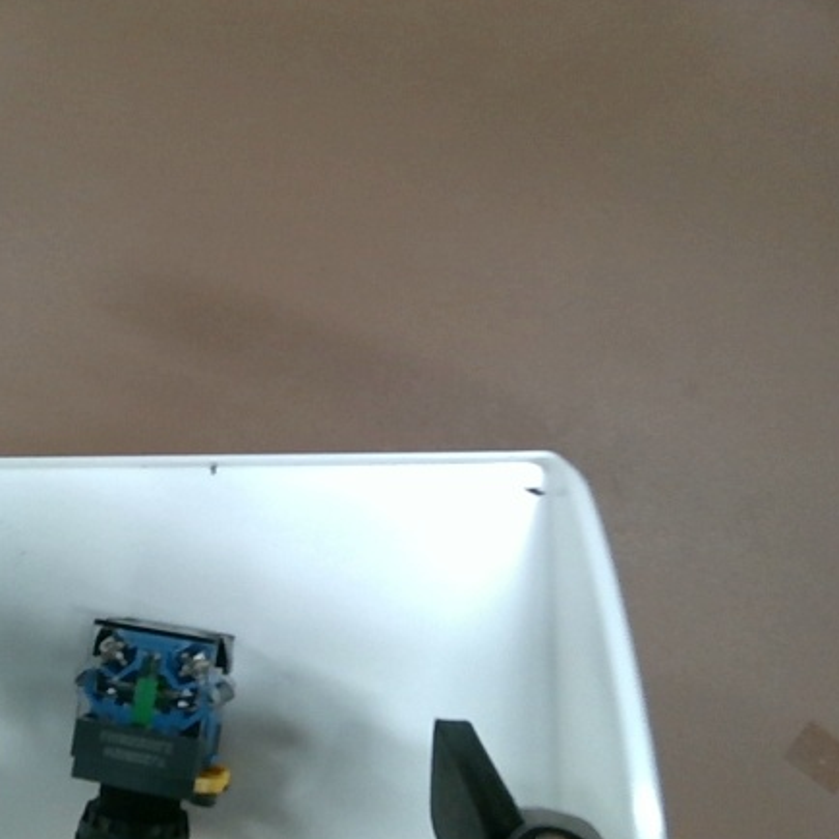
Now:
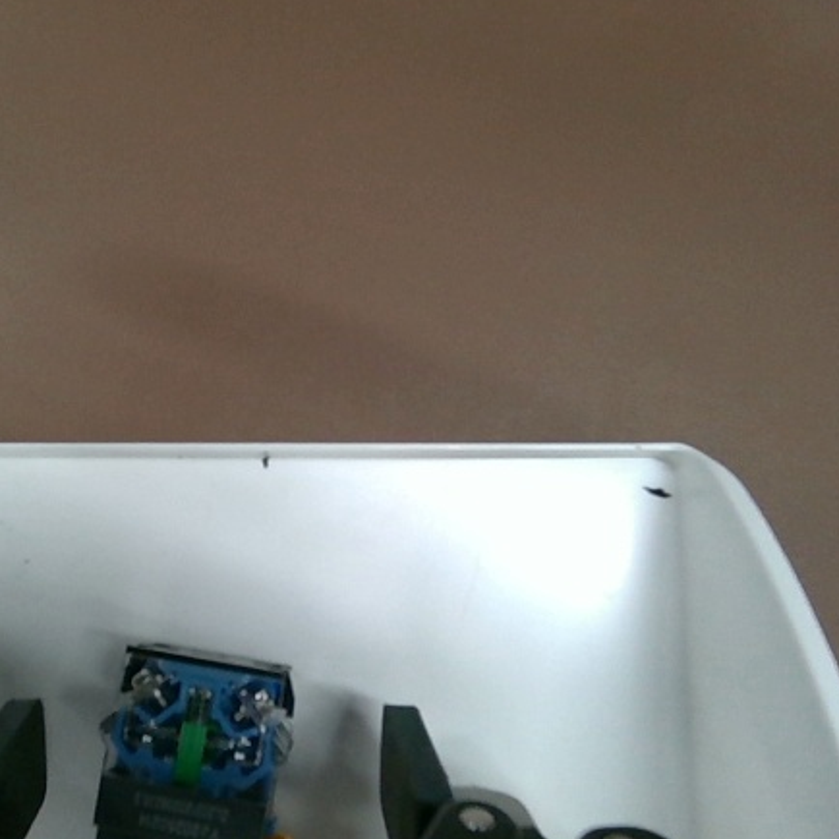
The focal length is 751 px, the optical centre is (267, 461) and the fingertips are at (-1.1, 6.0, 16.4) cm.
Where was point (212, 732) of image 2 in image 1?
[161, 685]
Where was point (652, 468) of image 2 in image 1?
[533, 471]
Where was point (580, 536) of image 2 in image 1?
[472, 527]
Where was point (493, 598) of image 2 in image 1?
[400, 579]
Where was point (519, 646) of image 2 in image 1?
[420, 618]
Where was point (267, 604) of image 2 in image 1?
[215, 585]
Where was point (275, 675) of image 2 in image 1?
[211, 641]
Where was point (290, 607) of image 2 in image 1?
[234, 588]
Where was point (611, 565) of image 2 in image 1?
[497, 551]
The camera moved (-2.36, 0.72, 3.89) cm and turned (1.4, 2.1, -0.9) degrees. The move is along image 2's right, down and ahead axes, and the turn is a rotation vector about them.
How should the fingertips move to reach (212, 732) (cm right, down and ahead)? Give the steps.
Match in image 1: (161, 685)
Lens distortion: small
Corrected for the turn = (161, 685) rotated by (-1.4, -2.1, 0.9) degrees = (128, 705)
Disparity in x = 128 - 212 = -84 px
Pixels from centre = 128 - 267 = -139 px
Depth = (focal length * move right - pixels from centre * move ahead) / disparity = (751 * (-2.36) - (-139) * 3.89) / (-84) = (-1772.36 - (-540.71)) / (-84) = -1231.65 / (-84) = 14.7 cm
Right of the camera = (x - centre x) * depth / focal length = (212 - 267) * 14.7 / 751 = -1.1 cm
Down from the camera = (y - centre y) * depth / focal length = (732 - 461) * 14.7 / 751 = 5.3 cm
From the fingertips = (right, down, depth) - fingertips = (-1.1, 5.3, 14.7) - (-1.1, 6.0, 16.4) = (0.0, -0.7, -1.7) cm
Between the fingers? yes
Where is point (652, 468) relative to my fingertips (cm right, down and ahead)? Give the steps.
Match in image 1: (533, 471)
Lens distortion: small
Corrected for the turn = (533, 471) rotated by (-1.4, -2.1, 0.9) degrees = (502, 493)
Disparity in x = 502 - 652 = -150 px
Pixels from centre = 502 - 267 = 235 px
Depth = (focal length * move right - pixels from centre * move ahead) / disparity = (751 * (-2.36) - 235 * 3.89) / (-150) = (-1772.36 - 914.15) / (-150) = -2686.51 / (-150) = 17.9 cm
Right of the camera = (x - centre x) * depth / focal length = (652 - 267) * 17.9 / 751 = 9.2 cm
Down from the camera = (y - centre y) * depth / focal length = (468 - 461) * 17.9 / 751 = 0.2 cm
From the fingertips = (right, down, depth) - fingertips = (9.2, 0.2, 17.9) - (-1.1, 6.0, 16.4) = (10.3, -5.8, 1.5) cm
Between the fingers? no
